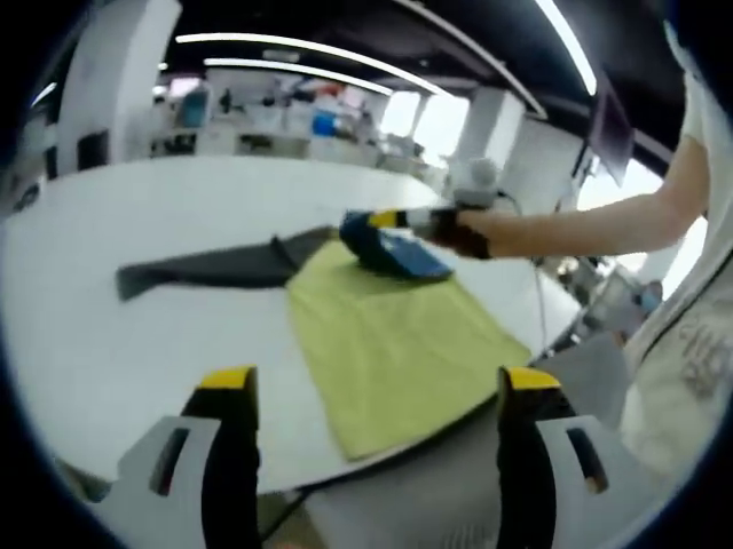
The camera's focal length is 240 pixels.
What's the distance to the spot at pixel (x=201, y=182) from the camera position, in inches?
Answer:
The spot at pixel (x=201, y=182) has a depth from the camera of 22.8 in.
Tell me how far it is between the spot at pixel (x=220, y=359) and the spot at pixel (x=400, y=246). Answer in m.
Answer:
As the crow flies, the spot at pixel (x=220, y=359) to the spot at pixel (x=400, y=246) is 0.446 m.
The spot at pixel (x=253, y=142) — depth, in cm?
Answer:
Seen from the camera, the spot at pixel (x=253, y=142) lies at a depth of 402.0 cm.
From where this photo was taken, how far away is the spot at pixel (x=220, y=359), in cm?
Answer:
The distance between the lens and the spot at pixel (x=220, y=359) is 21.9 cm.
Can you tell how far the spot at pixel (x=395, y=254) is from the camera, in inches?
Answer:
The camera sees the spot at pixel (x=395, y=254) at a depth of 20.7 in.
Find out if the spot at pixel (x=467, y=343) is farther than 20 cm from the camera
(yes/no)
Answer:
yes
